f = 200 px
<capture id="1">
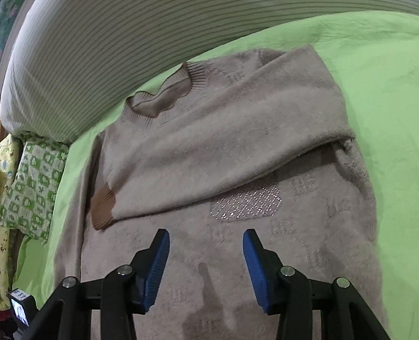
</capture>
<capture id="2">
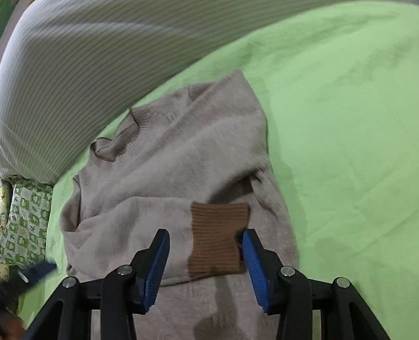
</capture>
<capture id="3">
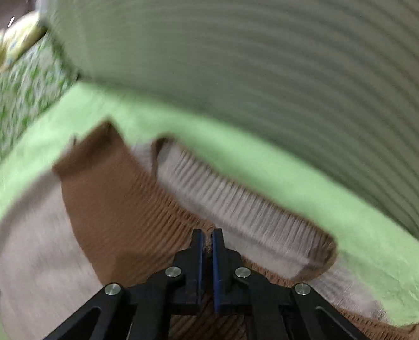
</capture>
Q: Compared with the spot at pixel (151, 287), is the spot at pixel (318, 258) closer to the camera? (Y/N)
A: N.
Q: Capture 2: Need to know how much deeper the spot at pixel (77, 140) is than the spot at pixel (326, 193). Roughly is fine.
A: That's about 9 inches.
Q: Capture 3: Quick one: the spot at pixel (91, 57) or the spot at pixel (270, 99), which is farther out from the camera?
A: The spot at pixel (91, 57) is more distant.
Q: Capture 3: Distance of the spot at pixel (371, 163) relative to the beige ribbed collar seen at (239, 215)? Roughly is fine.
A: Around 4 inches.
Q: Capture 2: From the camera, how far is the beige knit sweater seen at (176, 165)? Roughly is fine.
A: Around 9 inches.
